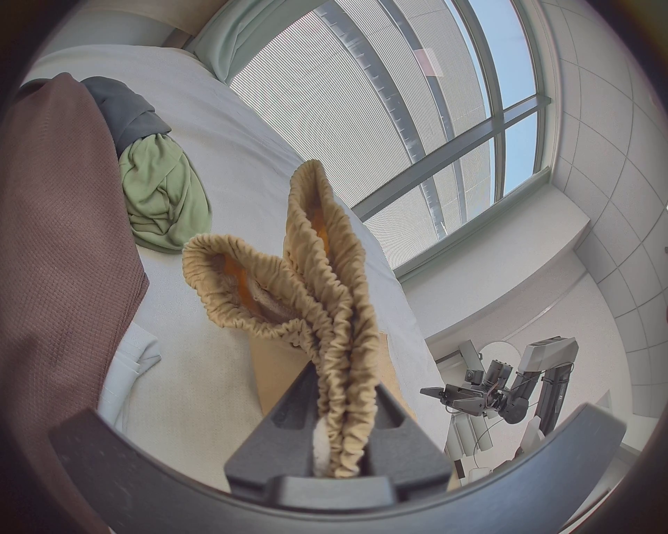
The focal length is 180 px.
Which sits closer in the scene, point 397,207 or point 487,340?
point 397,207

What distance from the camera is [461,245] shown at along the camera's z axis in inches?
72.73

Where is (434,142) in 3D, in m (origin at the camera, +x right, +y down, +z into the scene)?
(0.816, -1.009, 1.155)

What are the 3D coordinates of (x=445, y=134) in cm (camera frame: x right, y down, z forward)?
(90.0, -107.9, 109.9)

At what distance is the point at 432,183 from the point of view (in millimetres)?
1352

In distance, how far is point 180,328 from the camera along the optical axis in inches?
4.42

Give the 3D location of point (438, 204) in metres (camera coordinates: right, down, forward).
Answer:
(1.009, -0.608, 1.538)

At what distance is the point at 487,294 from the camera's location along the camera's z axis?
1.552 m

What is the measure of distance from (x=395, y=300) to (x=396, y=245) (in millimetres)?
1152

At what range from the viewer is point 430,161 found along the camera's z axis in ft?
3.991

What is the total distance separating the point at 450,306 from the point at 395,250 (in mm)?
879

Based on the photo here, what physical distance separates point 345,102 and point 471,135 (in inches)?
43.72

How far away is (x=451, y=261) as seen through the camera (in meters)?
1.875

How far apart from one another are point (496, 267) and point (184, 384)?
7.872ft

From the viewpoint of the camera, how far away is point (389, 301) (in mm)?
721

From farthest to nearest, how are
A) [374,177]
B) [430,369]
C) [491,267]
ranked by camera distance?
[491,267] > [374,177] > [430,369]

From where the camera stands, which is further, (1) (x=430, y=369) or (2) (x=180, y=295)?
(1) (x=430, y=369)

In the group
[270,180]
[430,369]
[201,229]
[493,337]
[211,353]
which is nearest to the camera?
[211,353]

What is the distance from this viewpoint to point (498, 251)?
5.203 feet

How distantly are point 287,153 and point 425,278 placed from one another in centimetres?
194.5

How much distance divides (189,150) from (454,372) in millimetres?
3004

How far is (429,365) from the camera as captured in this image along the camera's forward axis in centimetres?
71.6

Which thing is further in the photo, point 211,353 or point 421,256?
point 421,256
